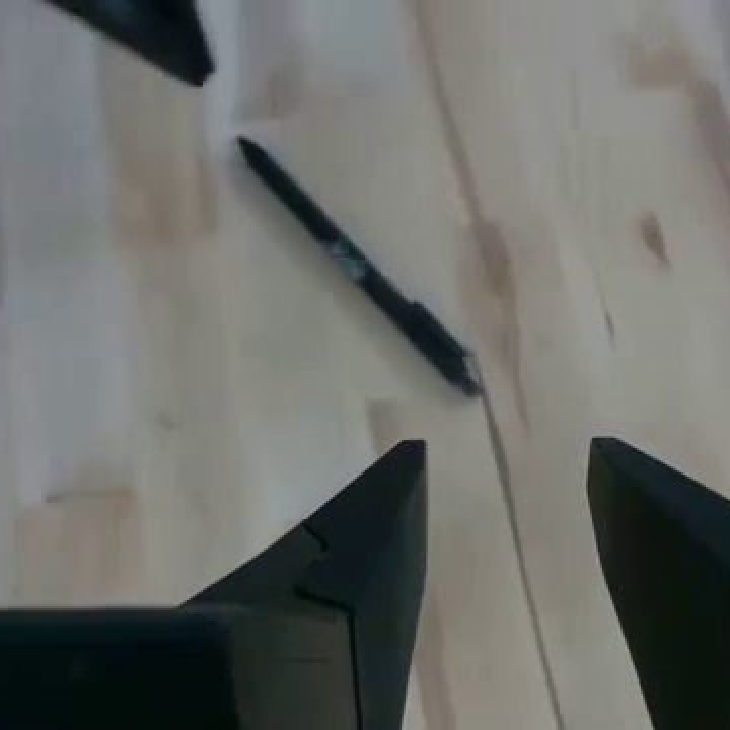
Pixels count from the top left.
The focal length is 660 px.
The pen @ x=355, y=264 — how far ahead of the fingertips along the approach axis?
16 cm.

Calculate the end-effector-frame translation, excluding approach, that aligns the gripper with the pen @ x=355, y=264.
Left by 5 cm and up by 0 cm.

